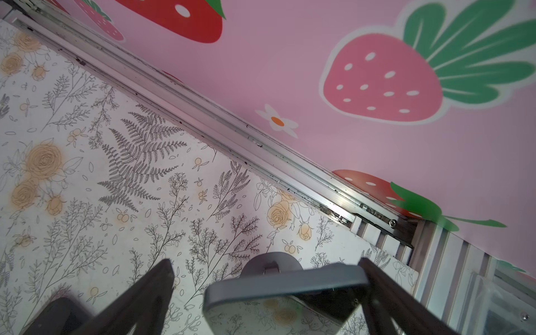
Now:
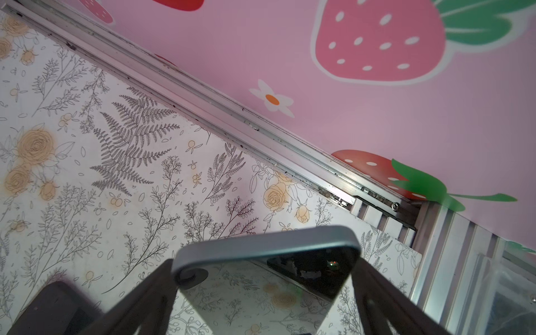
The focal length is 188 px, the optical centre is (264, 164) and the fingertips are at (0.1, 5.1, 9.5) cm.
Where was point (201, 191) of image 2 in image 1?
[207, 208]
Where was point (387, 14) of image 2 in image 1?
[391, 70]
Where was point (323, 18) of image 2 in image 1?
[332, 66]
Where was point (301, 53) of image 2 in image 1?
[308, 88]
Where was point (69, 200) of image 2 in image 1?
[76, 215]
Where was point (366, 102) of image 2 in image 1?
[369, 133]
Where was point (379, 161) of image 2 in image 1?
[378, 182]
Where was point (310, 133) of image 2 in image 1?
[313, 152]
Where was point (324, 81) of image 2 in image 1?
[330, 112]
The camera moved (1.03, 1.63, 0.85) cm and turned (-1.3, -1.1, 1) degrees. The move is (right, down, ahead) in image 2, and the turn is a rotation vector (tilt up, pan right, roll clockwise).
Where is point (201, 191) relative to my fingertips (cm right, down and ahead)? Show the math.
In image 1: (207, 208)
Lens distortion: small, but non-square pixels can throw off triangulation
Depth ≈ 23.2 cm
Right of the camera ≈ -7.8 cm
Down from the camera ≈ 3.1 cm
From the fingertips = (right, down, depth) − fingertips = (-7.8, 3.1, 23.2) − (0.1, 5.1, 9.5) = (-7.9, -2.0, 13.7) cm
If I closed now, would that point be between the fingertips? no
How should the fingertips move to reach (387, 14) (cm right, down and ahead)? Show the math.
In image 1: (391, 70)
Lens distortion: small
With the camera's turn undone = (391, 70) rotated by (1.3, 1.1, -1) degrees = (396, 61)
Parallax in y = 61 − 14 = 47 px
Pixels from centre = 61 − 164 = -103 px
Depth = (focal length × move down − pixels from centre × move ahead) ÷ parallax = (188 × 1.63 − (-103) × 0.85) ÷ 47 = (306.44 − (-87.55)) ÷ 47 = 393.99 ÷ 47 = 8.4 cm
Right of the camera ≈ 5.5 cm
Down from the camera ≈ -6.3 cm
From the fingertips = (right, down, depth) − fingertips = (5.5, -6.3, 8.4) − (0.1, 5.1, 9.5) = (5.4, -11.4, -1.1) cm
If I closed now, would that point be between the fingertips? no
